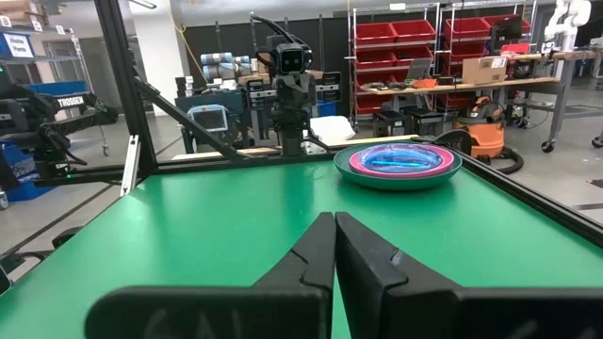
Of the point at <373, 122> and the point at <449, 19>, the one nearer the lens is the point at <373, 122>.
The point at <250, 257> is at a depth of 0.40 m.
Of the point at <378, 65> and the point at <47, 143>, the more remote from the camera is the point at <378, 65>.
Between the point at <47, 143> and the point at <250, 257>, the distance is 0.65 m.
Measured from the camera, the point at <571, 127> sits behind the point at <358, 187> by 3.01 m.
